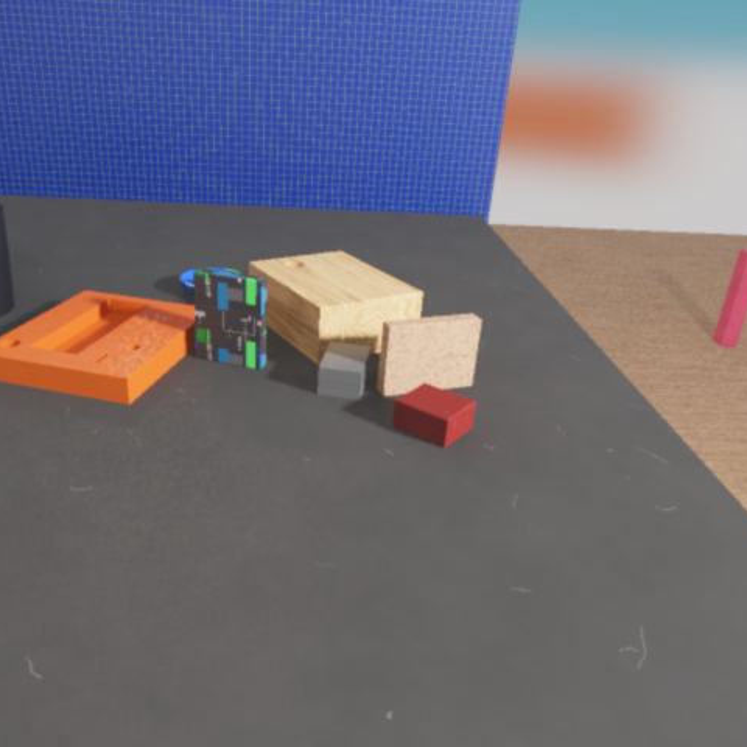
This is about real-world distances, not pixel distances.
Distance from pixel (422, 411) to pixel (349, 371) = 0.065 meters
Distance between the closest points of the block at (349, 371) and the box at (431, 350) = 0.009 meters
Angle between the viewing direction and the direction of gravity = 65°
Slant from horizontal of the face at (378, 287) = 0°
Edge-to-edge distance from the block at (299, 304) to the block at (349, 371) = 0.008 meters
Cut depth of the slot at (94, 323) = 0.013 meters
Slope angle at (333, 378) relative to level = 90°
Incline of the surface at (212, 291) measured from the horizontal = 90°
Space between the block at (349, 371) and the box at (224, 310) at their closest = 0.046 meters
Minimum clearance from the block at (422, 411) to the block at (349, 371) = 0.037 meters
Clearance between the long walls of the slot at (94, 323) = 0.038 meters
